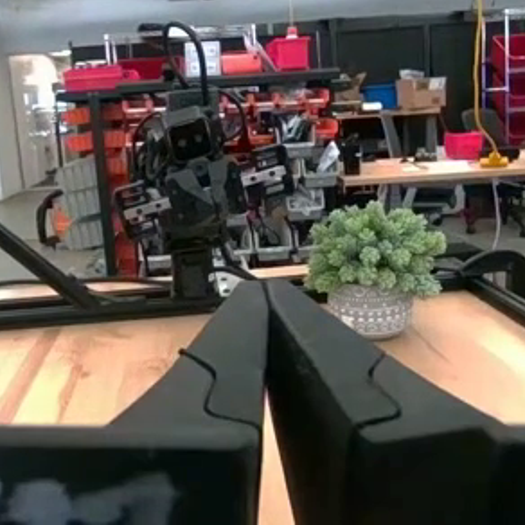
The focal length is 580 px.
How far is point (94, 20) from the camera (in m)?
4.87
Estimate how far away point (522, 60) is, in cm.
370.7
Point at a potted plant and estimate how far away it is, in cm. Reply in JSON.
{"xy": [378, 247], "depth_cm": 59.9}
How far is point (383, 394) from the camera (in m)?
0.06
